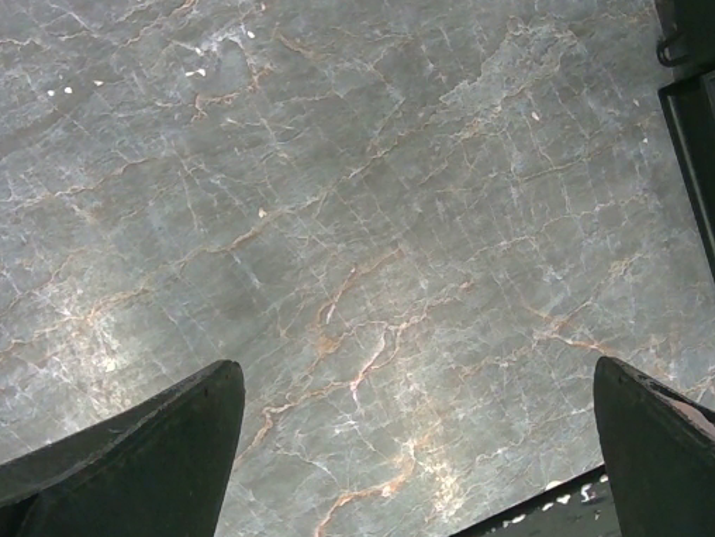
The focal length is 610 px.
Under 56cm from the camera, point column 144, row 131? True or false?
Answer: True
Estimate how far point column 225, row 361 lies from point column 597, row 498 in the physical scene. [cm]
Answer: Approximately 31.9cm
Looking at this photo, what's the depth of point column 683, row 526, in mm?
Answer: Approximately 91mm
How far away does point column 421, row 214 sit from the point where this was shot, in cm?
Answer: Approximately 34.3cm
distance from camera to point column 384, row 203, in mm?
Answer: Approximately 338mm
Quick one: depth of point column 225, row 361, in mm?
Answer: Approximately 148mm
